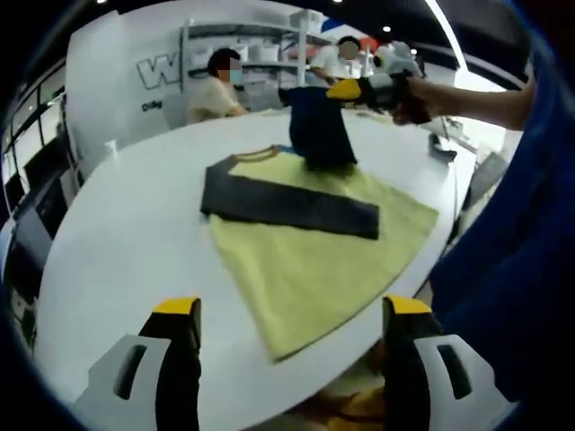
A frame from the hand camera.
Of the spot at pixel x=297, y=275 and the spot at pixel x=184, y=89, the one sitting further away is the spot at pixel x=184, y=89.
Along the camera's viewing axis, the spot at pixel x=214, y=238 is 249 millimeters out.
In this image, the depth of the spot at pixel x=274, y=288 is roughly 195 millimeters.
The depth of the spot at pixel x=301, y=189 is 352 millimeters.
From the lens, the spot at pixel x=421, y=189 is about 396 millimeters away.
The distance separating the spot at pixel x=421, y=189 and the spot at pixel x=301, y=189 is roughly 311 millimeters.
